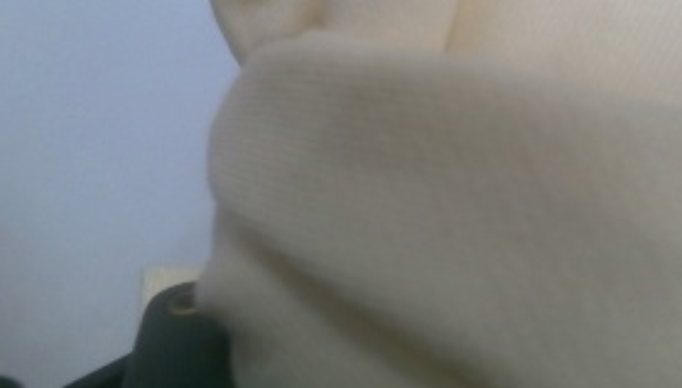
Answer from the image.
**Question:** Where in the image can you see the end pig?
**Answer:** I don't see the end pig anywhere in the frame.

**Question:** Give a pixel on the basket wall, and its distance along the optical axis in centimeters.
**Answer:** I can't see the basket wall here.

